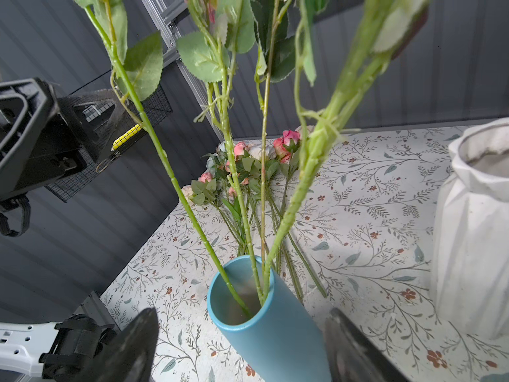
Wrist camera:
How far should the hand move laterally to line up with the blue vase @ <278, 341>? In millimetres, please. right by 35 millimetres
Aligning with the olive-green flower stem @ <110, 46>. Lateral correction? Vertical correction? In millimetres, please. left by 77 millimetres / up by 101 millimetres
does the gripper need to shift left to line up with the white ribbed vase @ <501, 224>
Write 1 for yes and 0 for no. 0
Report the blue vase @ <278, 341>'s offset above or below the gripper's aim line in the gripper's own frame. In millimetres, please. down by 117 millimetres
